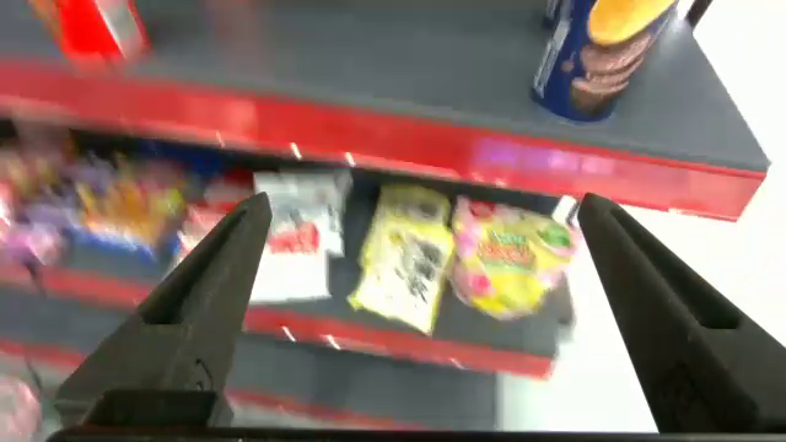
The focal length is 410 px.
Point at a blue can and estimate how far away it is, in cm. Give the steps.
Position in the image: (607, 30)
Edges: (553, 35), (639, 65)
Size in pixels = √((639 - 553)² + (65 - 35)²) = 91 px
Actual size ≈ 5.8 cm
Depth = focal length · actual size / size in pixels = 410 · 5.8 / 91 = 26.1 cm
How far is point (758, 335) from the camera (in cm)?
7.7
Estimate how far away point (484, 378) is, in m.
1.03
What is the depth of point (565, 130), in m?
0.29
